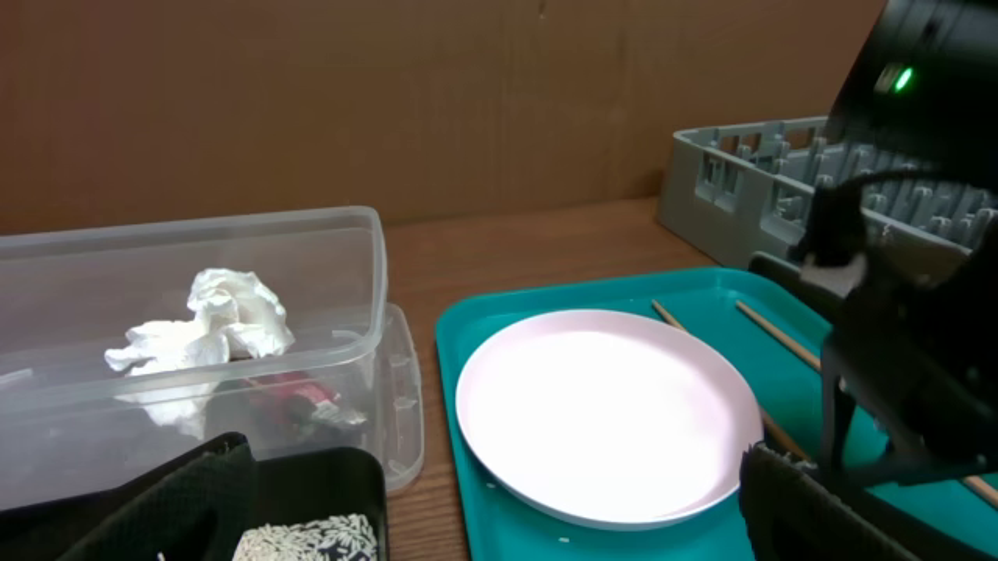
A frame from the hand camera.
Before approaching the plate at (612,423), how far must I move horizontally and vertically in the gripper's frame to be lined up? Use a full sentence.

The gripper should go 7.1 centimeters to the right and 15.0 centimeters down.

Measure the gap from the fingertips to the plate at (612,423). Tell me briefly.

I estimate 24.5 centimeters.

